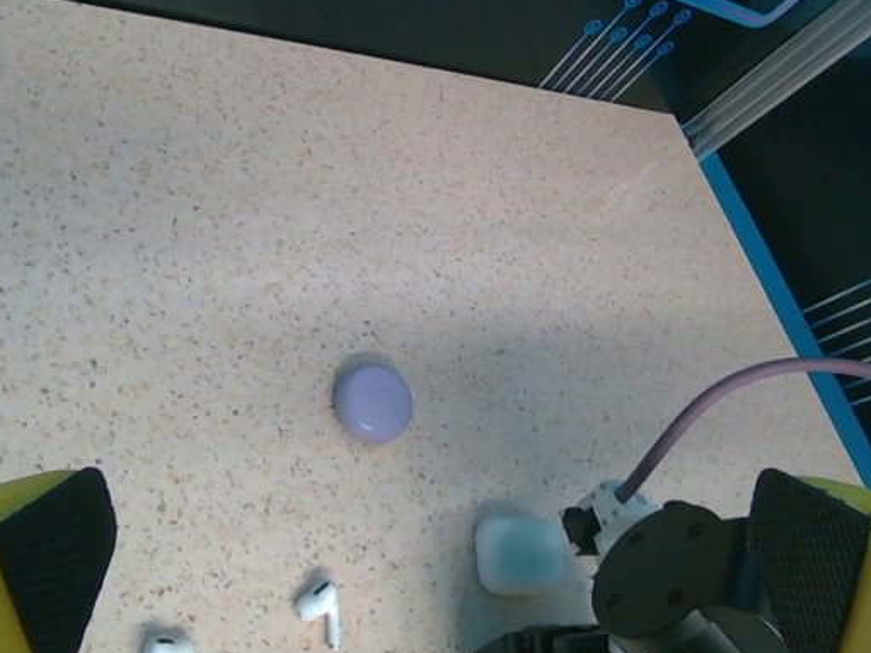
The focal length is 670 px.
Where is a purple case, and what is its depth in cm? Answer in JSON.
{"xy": [372, 403], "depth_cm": 40.0}
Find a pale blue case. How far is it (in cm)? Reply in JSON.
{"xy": [517, 553], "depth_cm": 39.7}
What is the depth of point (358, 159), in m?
0.520
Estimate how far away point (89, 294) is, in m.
0.368
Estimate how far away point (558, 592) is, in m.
0.422
